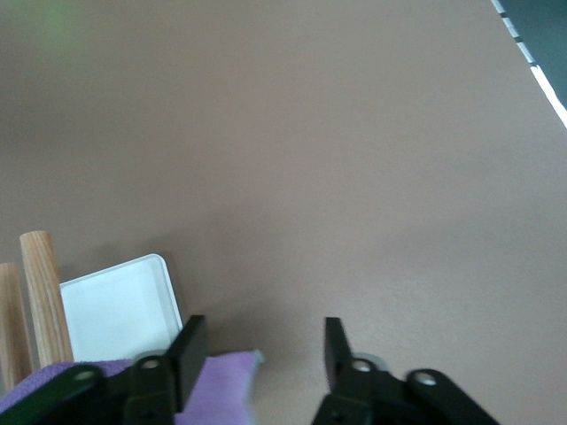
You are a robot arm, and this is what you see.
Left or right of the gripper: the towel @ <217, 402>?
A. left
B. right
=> A.
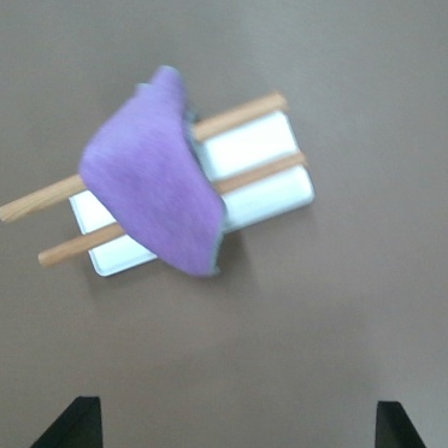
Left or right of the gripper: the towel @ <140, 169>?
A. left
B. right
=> A.
